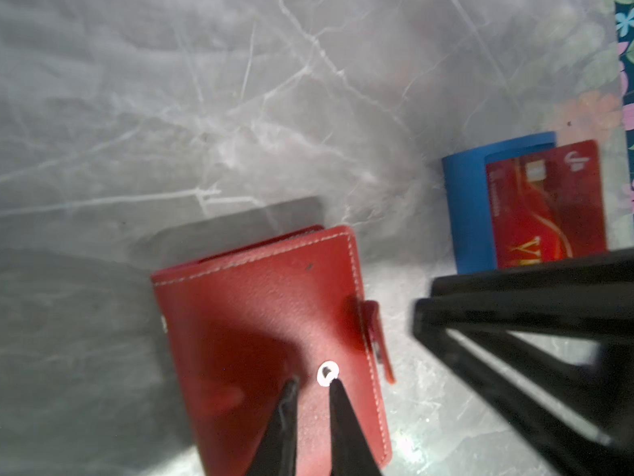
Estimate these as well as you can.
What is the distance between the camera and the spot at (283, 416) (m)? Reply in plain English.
0.076 m or so.
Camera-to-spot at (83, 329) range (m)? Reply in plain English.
0.088 m.
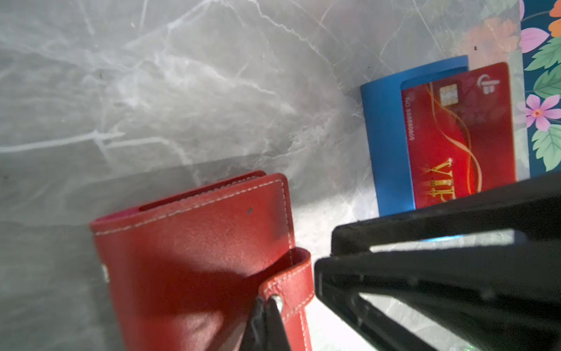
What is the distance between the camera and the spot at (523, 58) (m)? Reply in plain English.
0.443 m or so.
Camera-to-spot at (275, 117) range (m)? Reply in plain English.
0.122 m.
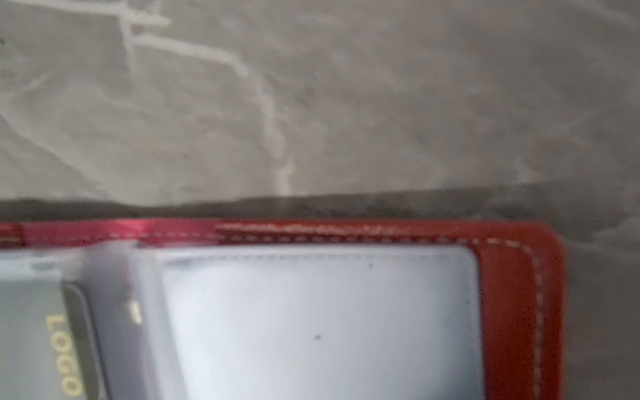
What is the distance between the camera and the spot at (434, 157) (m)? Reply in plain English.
0.078 m or so.
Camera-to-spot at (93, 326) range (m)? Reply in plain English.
0.096 m.
